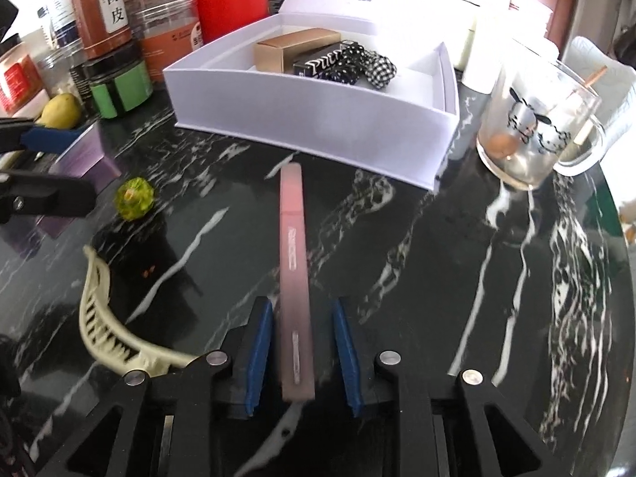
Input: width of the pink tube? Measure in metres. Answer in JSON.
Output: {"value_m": 0.014}
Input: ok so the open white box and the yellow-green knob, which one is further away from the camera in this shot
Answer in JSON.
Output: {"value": "open white box"}
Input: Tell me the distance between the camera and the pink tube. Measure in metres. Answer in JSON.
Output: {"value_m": 0.152}
